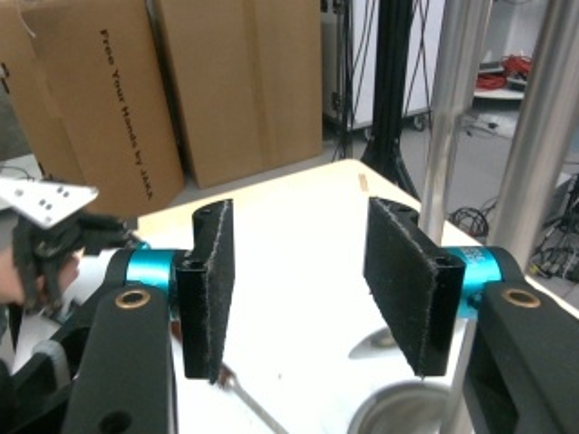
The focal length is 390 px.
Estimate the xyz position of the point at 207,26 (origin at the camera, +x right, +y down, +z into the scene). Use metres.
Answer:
(-0.346, -0.801, 1.620)

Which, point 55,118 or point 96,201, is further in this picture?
point 96,201

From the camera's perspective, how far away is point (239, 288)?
0.488m

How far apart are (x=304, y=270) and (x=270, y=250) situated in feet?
0.206

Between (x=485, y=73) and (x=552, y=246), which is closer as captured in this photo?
(x=552, y=246)

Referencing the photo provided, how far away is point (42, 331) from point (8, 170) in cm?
215.4

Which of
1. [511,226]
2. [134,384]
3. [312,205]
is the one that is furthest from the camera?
[312,205]

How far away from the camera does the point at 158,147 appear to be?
174.0 centimetres

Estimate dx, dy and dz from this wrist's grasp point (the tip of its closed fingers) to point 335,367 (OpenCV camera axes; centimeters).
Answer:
(4.4, 14.1, 27.5)

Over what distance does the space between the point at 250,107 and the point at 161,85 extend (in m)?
0.424

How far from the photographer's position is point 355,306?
452 millimetres

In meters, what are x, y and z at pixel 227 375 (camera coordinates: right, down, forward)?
(-0.062, 0.156, 0.384)

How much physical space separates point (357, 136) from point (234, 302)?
1980 mm

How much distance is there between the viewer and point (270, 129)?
201.1 centimetres

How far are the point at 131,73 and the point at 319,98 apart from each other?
97.1 centimetres

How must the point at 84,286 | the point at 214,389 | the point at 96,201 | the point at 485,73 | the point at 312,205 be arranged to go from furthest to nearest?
the point at 485,73 > the point at 96,201 > the point at 312,205 > the point at 84,286 > the point at 214,389

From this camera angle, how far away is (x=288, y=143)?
2.110 m

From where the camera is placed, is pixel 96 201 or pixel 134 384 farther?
pixel 96 201

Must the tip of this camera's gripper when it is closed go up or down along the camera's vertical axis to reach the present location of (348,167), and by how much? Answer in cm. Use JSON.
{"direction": "up", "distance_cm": 10.3}

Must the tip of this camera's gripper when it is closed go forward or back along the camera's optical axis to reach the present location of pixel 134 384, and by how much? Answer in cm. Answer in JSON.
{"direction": "back", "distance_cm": 6.4}

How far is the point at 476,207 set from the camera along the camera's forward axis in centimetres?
174.9

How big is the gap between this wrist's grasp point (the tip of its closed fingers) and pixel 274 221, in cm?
49.1

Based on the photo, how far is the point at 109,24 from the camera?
136.2cm

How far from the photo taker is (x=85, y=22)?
1.247 m

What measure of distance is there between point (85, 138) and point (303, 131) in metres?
1.141

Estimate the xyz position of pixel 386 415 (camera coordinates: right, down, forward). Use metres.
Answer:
(0.083, 0.171, 0.344)

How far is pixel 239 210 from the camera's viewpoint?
635mm
